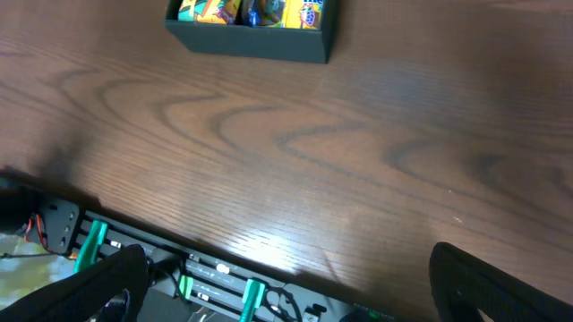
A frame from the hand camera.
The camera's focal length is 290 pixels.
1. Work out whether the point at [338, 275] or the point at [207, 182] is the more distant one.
the point at [207, 182]
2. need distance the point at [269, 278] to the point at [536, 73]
roughly 39.1cm
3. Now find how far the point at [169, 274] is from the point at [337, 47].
roughly 35.6cm
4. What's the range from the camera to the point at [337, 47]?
roughly 38.4cm
